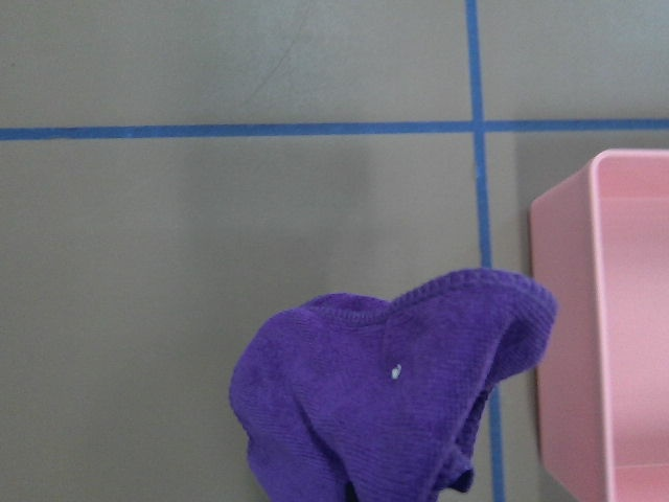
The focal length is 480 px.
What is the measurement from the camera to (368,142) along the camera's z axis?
1.331 feet

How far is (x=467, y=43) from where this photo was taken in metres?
0.420

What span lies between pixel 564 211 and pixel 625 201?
0.111 m

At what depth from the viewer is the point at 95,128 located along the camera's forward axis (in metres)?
0.390

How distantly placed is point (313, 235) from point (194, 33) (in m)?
0.195

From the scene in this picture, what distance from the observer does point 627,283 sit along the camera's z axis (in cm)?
40.9

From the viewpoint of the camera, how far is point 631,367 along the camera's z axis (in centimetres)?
40.2

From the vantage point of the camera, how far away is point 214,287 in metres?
0.386

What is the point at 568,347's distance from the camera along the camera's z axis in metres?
0.343

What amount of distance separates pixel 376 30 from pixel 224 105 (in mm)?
145

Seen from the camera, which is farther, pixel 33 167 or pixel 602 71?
pixel 602 71

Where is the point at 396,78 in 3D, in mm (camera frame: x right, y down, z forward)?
(52, -145, 412)

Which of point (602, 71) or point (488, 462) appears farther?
point (602, 71)

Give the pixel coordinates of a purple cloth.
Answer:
(387, 396)

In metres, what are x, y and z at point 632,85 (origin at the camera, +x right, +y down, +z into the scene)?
(0.264, -0.146, 0.428)

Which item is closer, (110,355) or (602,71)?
(110,355)

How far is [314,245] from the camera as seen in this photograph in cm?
39.5

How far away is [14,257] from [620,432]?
0.508 meters
